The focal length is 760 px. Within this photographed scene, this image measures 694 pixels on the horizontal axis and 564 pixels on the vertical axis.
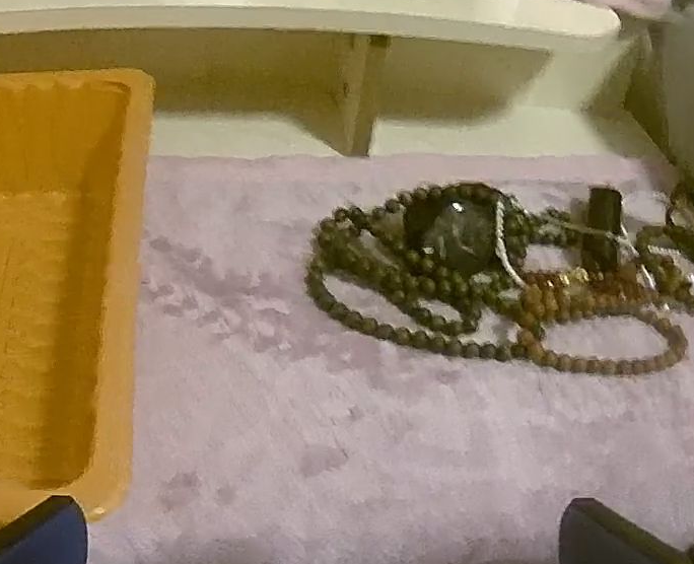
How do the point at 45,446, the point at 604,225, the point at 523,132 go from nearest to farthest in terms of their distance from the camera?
1. the point at 45,446
2. the point at 604,225
3. the point at 523,132

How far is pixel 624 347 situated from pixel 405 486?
148mm

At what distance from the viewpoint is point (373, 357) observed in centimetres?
34.2

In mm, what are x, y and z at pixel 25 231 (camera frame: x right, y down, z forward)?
(-171, -28, 378)

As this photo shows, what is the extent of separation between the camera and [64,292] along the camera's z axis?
1.142 feet

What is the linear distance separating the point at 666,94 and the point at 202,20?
13.22 inches

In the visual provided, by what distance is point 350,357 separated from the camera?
34.0 centimetres

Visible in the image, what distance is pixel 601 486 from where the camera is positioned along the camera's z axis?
0.303 metres

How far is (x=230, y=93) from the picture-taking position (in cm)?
50.9

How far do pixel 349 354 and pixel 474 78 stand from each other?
286 mm

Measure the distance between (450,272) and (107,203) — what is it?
0.566 feet

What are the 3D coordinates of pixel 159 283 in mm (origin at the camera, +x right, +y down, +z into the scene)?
(-91, 0, 360)

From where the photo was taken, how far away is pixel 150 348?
0.328m

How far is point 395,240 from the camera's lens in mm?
378

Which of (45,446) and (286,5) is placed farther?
(286,5)

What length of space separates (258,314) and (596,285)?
181 mm

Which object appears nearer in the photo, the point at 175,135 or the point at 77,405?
the point at 77,405

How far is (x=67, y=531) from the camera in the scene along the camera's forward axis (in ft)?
0.370

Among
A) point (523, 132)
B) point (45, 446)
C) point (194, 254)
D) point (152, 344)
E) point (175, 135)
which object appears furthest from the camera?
point (523, 132)

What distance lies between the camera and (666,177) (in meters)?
0.497

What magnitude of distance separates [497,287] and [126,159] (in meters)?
0.193

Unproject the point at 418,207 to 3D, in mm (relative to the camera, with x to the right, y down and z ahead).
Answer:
(37, -39, 389)
